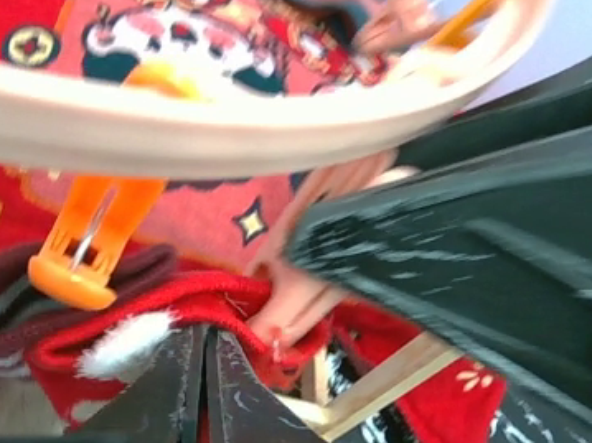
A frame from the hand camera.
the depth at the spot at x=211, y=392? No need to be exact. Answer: It's about 0.10 metres away.
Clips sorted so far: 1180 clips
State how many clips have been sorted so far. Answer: So far, 1180 clips have been sorted.
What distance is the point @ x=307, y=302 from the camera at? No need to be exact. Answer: The point @ x=307, y=302 sits about 0.15 metres away.
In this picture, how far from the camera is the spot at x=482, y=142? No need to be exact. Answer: About 0.15 metres.
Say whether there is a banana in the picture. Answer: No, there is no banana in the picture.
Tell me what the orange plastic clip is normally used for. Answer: It is normally used for gripping or fastening things, such as holding fabric in place.
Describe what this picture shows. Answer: A hand is among red patterned fabric with an orange plastic clip, a pale curved rim across the top and dark gripper parts at the edges.
